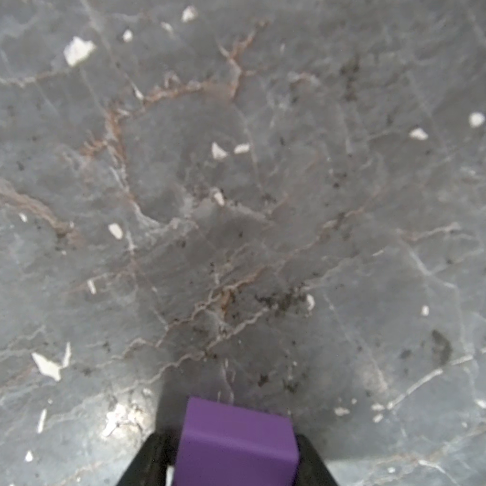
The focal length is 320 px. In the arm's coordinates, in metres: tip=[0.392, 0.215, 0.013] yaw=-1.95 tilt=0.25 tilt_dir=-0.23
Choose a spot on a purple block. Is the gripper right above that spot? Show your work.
Purple block: at (231, 469)
Going straight down, the gripper lands at: (224, 448)
Offset right in the picture ≈ 0.003 m
Offset up in the picture ≈ 0.006 m (as if seen from straight overhead; perspective puts the point's pixel below the landing spot)
Picture right, in the arm's axes = (cos(yaw), sin(yaw)) = (cos(-1.95), sin(-1.95)) = (-0.370, -0.929)
Picture up, in the arm's axes = (-sin(yaw), cos(yaw)) = (0.929, -0.370)
Move = offset right · picture right + offset up · picture up = 0.003 · (-0.370, -0.929) + 0.006 · (0.929, -0.370) = (0.004, -0.005) m
Goal = tip + move = (0.392, 0.215) + (0.004, -0.005) = (0.396, 0.210) m
Distance to move = √(0.004² + (-0.005)²) = 0.006 m
Lined up (within 0.02 m)? 0.006 < 0.02, so yes
